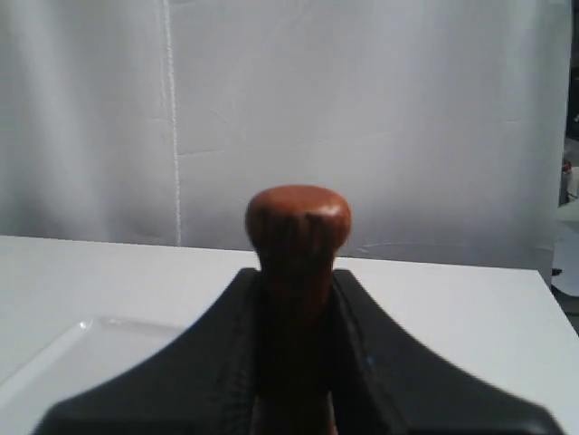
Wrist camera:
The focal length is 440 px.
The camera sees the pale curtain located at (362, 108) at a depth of 0.763m.
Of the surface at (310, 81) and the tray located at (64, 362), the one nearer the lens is the tray located at (64, 362).
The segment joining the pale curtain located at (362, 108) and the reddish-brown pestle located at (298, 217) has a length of 0.698m.
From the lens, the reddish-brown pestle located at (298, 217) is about 0.096m away.
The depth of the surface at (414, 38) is 0.711m.
